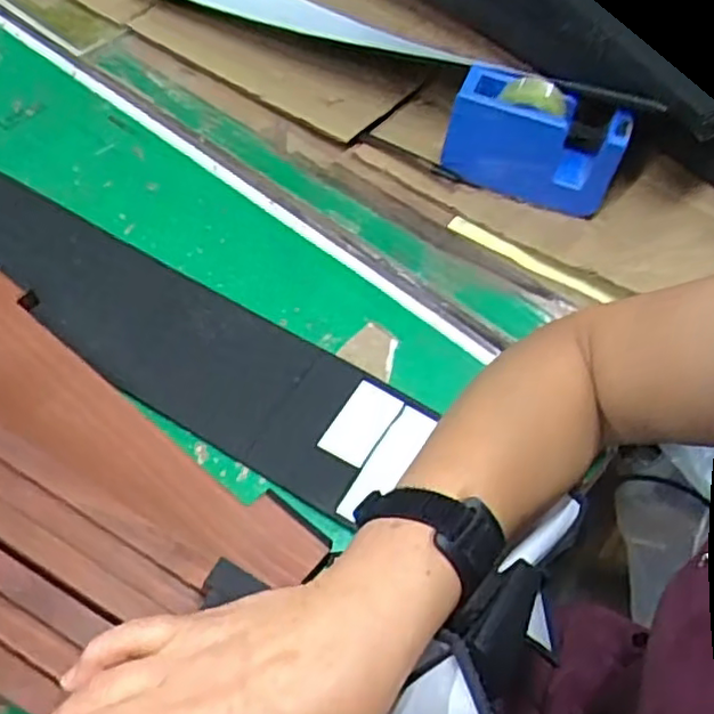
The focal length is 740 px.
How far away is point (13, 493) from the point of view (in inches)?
14.83

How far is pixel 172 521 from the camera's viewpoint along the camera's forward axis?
414 millimetres

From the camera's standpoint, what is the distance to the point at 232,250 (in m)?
0.56

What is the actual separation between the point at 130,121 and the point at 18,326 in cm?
23.9

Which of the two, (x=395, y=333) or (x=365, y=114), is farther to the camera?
(x=365, y=114)

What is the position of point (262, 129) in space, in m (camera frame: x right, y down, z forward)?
(-0.082, -0.197, 0.641)

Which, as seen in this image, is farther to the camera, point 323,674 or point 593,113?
point 593,113

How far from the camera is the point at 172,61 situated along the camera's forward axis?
672 millimetres

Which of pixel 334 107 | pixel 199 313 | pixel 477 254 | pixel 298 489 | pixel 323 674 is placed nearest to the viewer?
pixel 323 674

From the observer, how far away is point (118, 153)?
60.8 cm

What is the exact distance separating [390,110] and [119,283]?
0.29 metres

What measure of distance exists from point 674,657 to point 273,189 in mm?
432

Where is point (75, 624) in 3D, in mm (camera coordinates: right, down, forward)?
(-133, 127, 351)

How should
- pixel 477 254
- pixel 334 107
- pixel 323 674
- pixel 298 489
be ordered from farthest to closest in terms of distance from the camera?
pixel 334 107 → pixel 477 254 → pixel 298 489 → pixel 323 674

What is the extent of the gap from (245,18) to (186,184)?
0.559 ft

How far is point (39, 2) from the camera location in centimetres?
70.6

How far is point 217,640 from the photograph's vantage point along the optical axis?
0.31 meters

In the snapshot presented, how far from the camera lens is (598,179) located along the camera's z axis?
0.56m

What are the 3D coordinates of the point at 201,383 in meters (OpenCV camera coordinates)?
(-0.102, 0.018, 0.484)

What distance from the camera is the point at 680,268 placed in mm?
560

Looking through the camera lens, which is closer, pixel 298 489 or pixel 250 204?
pixel 298 489

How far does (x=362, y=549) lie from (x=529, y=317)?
25.3 cm

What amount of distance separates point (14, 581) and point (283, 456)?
0.16 m
